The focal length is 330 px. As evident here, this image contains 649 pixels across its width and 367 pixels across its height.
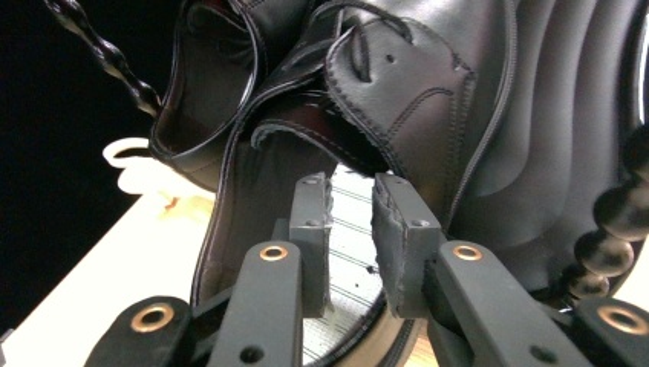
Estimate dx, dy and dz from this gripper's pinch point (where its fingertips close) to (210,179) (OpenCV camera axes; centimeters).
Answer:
(-7.6, -0.9, 8.4)

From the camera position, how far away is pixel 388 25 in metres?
0.129

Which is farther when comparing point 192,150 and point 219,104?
point 219,104

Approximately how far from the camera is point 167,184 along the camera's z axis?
400mm

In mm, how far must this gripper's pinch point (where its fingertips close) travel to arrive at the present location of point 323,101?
39

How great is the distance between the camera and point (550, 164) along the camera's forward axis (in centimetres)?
17.5

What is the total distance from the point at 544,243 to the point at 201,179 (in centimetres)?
19.0

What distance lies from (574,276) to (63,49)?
1107 millimetres

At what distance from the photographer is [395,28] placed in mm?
129

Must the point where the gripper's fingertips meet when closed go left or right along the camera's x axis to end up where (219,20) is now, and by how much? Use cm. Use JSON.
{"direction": "left", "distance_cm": 7.5}

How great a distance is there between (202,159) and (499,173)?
16.5 cm

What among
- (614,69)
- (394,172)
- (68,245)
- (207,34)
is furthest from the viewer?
(68,245)

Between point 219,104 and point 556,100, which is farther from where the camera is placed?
point 219,104

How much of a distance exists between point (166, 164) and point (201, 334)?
0.472 feet

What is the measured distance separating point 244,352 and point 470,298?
0.039 m

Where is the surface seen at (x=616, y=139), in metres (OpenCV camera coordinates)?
(0.144, -0.021, 0.163)

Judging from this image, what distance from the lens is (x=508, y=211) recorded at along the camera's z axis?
181 millimetres

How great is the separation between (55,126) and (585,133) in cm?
109.2

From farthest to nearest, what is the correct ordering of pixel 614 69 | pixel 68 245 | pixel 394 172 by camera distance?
pixel 68 245 > pixel 614 69 > pixel 394 172

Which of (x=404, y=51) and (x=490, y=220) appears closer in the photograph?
(x=404, y=51)

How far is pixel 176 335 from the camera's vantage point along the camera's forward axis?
5.3cm

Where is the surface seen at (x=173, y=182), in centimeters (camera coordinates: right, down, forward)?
(-18.0, 0.0, 39.9)

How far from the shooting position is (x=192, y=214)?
43.5 centimetres

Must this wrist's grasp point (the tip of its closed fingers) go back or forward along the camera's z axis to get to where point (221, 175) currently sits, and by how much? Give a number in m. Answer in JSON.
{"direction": "forward", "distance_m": 0.062}

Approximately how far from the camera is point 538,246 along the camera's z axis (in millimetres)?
171

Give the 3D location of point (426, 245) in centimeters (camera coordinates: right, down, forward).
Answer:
(2.4, 1.4, 7.7)

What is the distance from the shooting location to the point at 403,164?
0.115m
